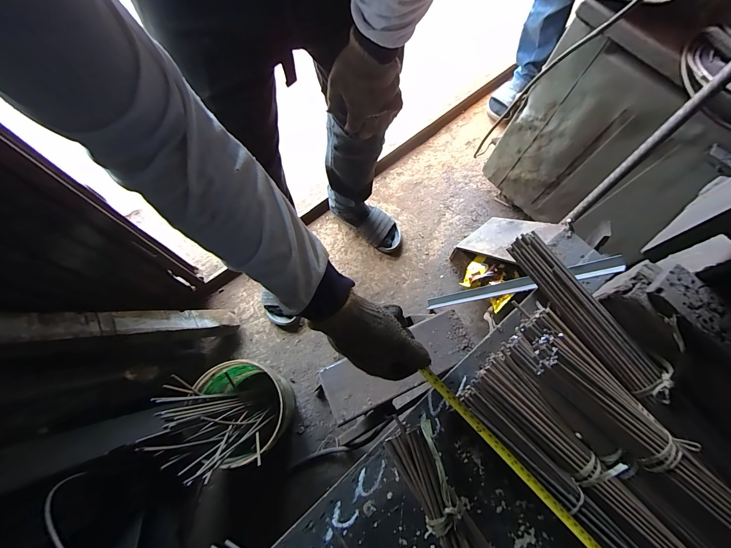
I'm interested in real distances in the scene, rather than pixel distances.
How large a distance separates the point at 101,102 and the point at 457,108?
1.193 metres

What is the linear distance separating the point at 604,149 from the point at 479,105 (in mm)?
603

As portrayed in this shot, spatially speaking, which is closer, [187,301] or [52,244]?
[52,244]

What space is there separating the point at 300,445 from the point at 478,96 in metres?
1.291

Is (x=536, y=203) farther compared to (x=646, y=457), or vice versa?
(x=536, y=203)

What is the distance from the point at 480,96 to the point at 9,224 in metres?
1.328

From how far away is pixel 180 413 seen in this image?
0.576 metres

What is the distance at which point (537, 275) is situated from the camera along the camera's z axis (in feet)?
1.527

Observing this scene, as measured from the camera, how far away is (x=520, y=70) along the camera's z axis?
110.0 centimetres

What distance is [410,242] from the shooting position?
957mm

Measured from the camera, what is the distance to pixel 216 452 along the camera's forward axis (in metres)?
0.576

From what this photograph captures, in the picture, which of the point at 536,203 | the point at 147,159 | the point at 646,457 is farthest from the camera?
the point at 536,203

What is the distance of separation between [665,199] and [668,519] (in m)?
0.553

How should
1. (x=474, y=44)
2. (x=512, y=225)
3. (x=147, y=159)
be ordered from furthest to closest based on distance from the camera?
(x=474, y=44) > (x=512, y=225) > (x=147, y=159)

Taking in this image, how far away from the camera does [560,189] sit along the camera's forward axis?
2.660 feet

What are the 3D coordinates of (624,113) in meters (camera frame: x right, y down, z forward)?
(0.511, -0.317, 0.610)

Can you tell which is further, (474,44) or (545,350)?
(474,44)

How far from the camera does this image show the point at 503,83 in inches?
45.06

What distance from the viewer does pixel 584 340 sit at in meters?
0.439

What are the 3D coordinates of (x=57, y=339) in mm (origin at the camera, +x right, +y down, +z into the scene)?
(-499, 106, 502)

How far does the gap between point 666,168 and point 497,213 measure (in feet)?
1.379

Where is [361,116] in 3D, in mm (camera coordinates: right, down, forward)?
(-7, -259, 509)

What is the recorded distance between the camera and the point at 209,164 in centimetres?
26.1
